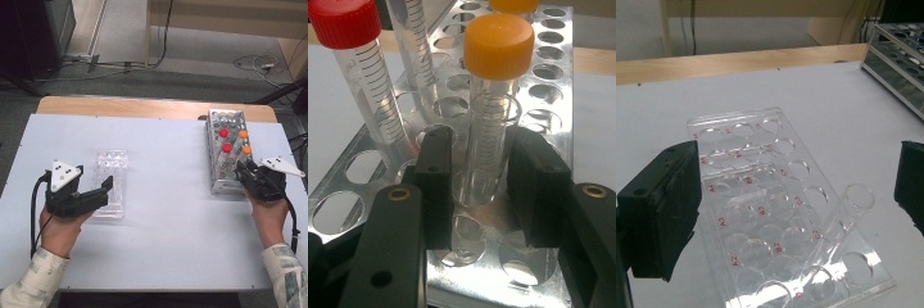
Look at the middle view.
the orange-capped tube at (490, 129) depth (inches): 3.2
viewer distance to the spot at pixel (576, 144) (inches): 9.1
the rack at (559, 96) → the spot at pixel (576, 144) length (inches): 3.6
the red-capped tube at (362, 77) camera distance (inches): 4.0
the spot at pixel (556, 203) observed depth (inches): 3.0
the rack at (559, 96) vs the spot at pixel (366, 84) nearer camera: spot at pixel (366, 84)
